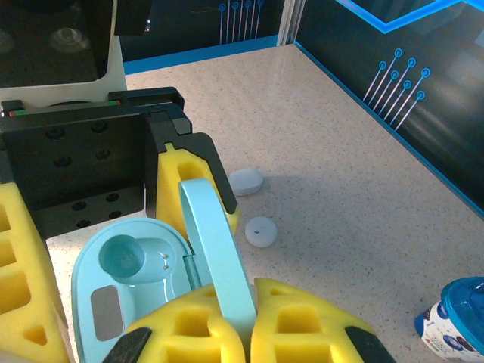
**Question:** To approach the blue-lidded cup from its side facing toward the gripper, should you come in from the left or right, in the camera's view?
**Answer:** left

**Question:** From the camera's view, which way would the blue-lidded cup have to be slid to move it away from the gripper, left or right?
**Answer:** right

